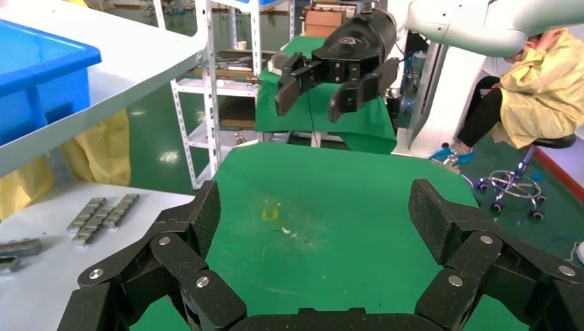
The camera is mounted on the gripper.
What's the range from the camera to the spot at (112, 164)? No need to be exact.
About 84 cm
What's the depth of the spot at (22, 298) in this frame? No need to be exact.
About 54 cm
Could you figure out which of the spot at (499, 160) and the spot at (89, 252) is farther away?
The spot at (499, 160)
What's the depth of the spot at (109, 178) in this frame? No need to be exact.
About 84 cm
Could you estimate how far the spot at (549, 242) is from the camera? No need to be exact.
About 167 cm
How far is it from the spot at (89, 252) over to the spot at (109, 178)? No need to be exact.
About 27 cm
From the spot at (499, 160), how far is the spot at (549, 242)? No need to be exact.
About 86 cm
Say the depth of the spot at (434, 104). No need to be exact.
About 183 cm
